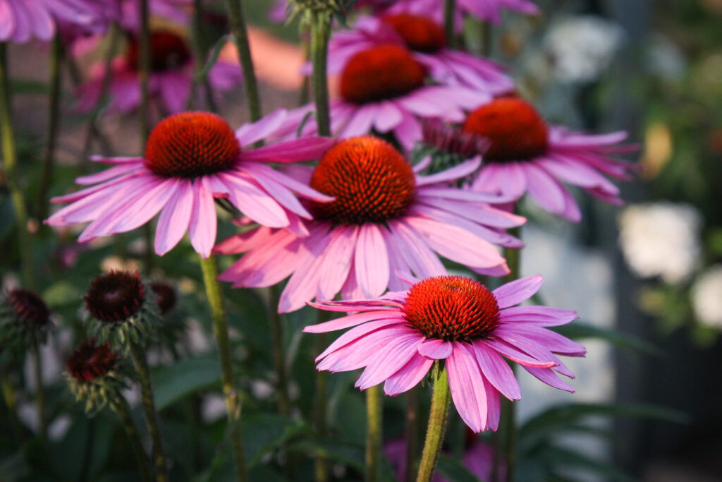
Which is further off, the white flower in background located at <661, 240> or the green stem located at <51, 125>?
It would be the white flower in background.
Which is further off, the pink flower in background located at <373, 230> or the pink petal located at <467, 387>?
It would be the pink flower in background.
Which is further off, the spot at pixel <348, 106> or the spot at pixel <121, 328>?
It would be the spot at pixel <348, 106>.
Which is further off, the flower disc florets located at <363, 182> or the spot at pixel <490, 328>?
It would be the flower disc florets located at <363, 182>.
